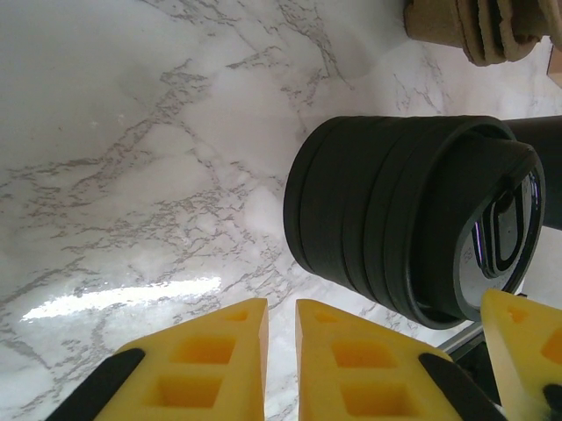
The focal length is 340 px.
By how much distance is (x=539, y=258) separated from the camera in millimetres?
652

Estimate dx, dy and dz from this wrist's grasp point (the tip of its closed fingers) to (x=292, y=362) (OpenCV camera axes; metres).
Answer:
(0.006, 0.056, 0.096)

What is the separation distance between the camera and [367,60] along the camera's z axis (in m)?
0.186

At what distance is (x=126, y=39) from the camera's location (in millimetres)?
104

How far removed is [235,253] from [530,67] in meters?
0.441

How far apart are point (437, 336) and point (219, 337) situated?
1.145ft

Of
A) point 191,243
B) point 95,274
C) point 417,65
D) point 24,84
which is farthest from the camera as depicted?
point 417,65

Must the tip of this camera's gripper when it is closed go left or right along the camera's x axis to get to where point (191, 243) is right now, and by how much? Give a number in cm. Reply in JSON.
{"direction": "left", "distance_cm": 3.5}

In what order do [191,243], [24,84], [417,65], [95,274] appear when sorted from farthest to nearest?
1. [417,65]
2. [191,243]
3. [95,274]
4. [24,84]

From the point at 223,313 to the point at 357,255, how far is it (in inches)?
2.76

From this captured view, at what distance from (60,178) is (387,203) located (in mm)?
105

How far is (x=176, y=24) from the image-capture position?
11.4 centimetres

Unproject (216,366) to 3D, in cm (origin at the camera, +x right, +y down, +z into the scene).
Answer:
(-1.1, 2.8, 6.0)

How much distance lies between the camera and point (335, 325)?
0.075 metres

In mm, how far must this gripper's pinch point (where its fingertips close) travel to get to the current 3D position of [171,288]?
55

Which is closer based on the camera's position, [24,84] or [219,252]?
[24,84]

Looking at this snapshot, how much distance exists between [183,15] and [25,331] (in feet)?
0.364

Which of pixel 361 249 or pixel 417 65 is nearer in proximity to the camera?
pixel 361 249

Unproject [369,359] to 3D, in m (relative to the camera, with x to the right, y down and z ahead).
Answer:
(0.019, 0.031, 0.071)

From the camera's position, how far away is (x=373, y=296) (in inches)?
5.62

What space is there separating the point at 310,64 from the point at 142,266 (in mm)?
113

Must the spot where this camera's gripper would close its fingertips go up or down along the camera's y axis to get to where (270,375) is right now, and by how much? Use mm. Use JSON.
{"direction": "down", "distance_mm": 58}

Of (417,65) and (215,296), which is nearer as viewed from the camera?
(215,296)

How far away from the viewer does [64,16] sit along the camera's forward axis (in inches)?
3.65

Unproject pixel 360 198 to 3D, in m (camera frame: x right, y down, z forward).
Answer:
(0.031, -0.004, 0.132)

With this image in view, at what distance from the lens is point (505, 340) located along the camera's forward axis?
0.277 feet

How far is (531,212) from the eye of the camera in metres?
0.139
